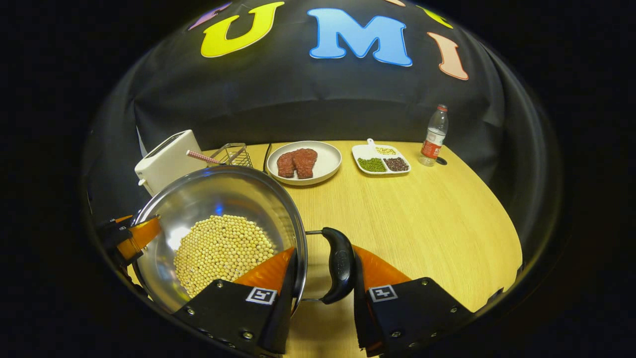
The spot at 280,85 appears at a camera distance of 42.2 cm.
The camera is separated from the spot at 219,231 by 19.4 cm.
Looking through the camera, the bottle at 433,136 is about 37.0 cm away.
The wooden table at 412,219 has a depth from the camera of 29.0 cm.
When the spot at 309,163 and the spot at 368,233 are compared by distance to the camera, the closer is the spot at 368,233.
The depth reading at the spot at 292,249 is 13.3 cm.
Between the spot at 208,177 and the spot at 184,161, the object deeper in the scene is the spot at 184,161.
